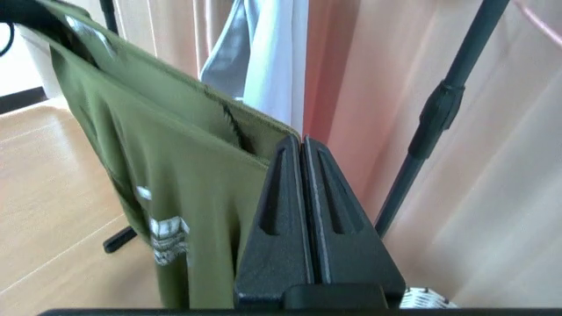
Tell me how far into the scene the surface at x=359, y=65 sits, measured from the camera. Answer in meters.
Roughly 0.515 m.
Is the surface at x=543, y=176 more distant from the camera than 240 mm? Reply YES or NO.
YES
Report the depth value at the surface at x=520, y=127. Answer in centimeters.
It's about 45.4 cm away.
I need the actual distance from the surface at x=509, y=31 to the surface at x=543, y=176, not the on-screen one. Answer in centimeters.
Estimated: 25.6 cm.
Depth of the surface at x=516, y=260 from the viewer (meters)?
Looks like 0.588 m.
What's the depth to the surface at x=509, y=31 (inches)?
Close to 15.6 in.
